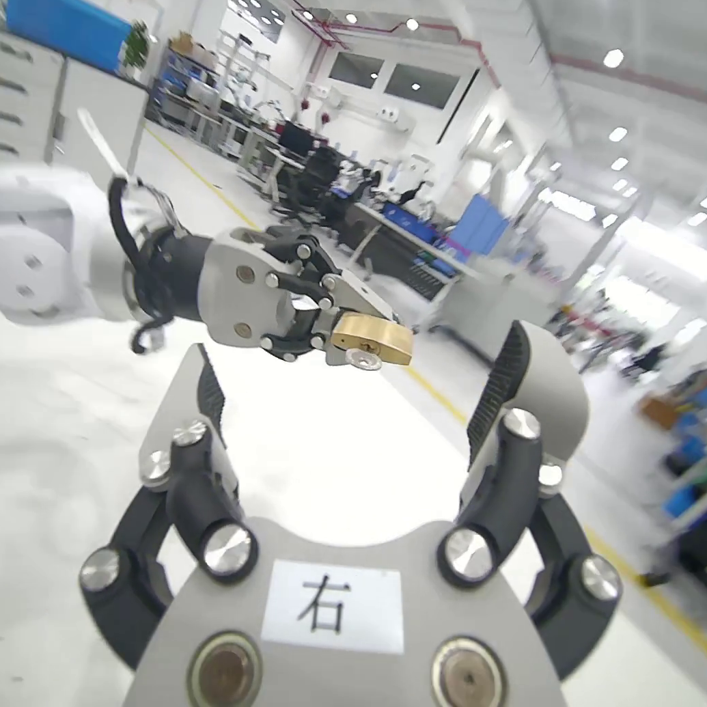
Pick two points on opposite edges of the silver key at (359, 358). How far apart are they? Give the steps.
Real span ≈ 2.5 cm
Edge pixels: (345, 354), (381, 366)
Apparent span = √((381 − 345)² + (366 − 354)²) = 38 px
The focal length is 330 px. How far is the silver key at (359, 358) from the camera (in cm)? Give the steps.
Depth = focal length × real span ÷ apparent span = 330 × 2.5 ÷ 38 = 21.7 cm
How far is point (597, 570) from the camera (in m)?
0.074
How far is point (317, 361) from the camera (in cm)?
57.1
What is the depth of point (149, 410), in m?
0.333
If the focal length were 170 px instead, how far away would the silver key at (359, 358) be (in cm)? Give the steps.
Depth = focal length × real span ÷ apparent span = 170 × 2.5 ÷ 38 = 11.2 cm
